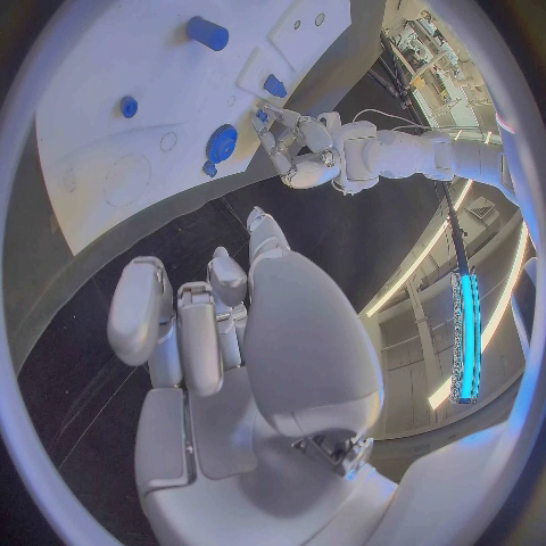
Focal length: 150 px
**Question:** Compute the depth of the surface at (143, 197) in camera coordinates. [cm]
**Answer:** 17.2 cm.

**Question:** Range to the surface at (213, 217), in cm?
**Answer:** 70.1 cm.

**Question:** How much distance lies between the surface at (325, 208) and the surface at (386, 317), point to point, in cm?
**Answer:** 245.1 cm.

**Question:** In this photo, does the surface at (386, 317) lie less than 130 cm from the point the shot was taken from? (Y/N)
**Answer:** N.

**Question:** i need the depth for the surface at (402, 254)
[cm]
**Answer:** 87.1 cm.

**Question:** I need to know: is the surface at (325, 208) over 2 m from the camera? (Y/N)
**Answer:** N.

